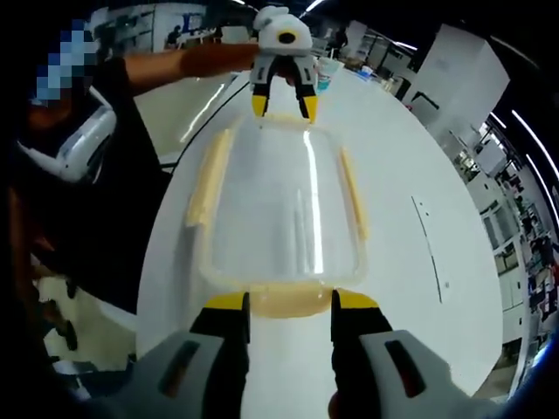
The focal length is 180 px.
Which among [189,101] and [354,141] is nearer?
[354,141]

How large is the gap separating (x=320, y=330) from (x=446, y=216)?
52.4cm

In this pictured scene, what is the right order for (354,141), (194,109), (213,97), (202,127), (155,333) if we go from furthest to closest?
(213,97)
(194,109)
(354,141)
(202,127)
(155,333)

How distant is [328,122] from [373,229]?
368mm

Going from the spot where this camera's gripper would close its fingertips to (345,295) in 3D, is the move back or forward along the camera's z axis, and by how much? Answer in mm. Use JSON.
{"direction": "back", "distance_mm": 31}

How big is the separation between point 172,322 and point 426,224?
1.842 ft

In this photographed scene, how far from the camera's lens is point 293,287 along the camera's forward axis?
123 mm

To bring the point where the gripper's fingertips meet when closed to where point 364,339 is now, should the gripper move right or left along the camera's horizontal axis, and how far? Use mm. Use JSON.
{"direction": "right", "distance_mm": 18}

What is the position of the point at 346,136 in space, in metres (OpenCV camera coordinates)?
(0.169, -0.223, 0.495)

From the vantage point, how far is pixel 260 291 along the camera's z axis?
0.12m

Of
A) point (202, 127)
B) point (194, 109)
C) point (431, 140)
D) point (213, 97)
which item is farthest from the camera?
point (213, 97)

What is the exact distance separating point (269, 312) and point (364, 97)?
3.613 ft

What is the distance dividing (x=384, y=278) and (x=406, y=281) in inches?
2.30

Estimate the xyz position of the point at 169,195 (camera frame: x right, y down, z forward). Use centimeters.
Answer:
(-21.2, -2.8, 27.6)

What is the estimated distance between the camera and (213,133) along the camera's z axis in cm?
38.4

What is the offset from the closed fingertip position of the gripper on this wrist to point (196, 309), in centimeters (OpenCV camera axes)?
(-13.4, 7.4, 7.0)

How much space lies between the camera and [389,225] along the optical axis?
13.59 inches

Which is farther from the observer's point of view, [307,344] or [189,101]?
[189,101]

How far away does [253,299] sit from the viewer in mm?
116

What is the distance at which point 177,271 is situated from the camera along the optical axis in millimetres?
218

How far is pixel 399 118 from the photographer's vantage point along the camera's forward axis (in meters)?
0.80

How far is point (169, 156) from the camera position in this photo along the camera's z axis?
543mm

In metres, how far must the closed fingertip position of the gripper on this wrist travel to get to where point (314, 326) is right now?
0.14

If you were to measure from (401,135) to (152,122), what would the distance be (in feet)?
7.49

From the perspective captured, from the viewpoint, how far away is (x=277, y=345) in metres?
0.19

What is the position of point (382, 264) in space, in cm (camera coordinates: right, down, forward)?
(16.7, 9.6, 29.2)

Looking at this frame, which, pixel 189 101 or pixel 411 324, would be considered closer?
pixel 411 324
